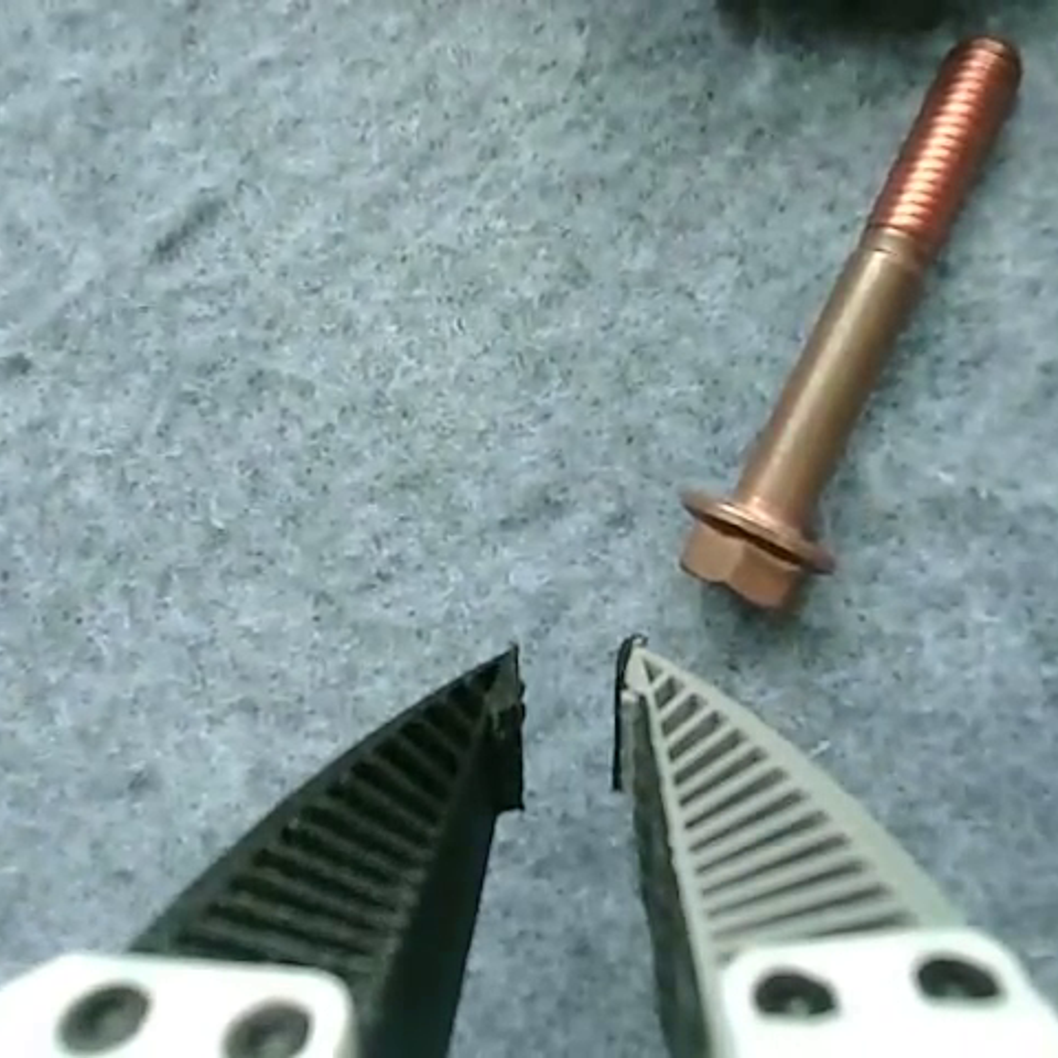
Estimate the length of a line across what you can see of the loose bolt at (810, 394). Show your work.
Real size ≈ 7.2 cm
Edge pixels: (734, 589), (944, 58)
Apparent size = √((944 − 734)² + (589 − 58)²) = 571 px
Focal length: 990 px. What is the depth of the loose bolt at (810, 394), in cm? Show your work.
Distance = focal length × real size / apparent size = 990 × 7.2 / 571 = 12.5 cm
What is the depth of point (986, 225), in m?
0.126
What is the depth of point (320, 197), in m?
0.152
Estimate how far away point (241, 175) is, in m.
0.156
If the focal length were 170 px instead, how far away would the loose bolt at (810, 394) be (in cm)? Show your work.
Distance = focal length × real size / apparent size = 170 × 7.2 / 571 = 2.1 cm
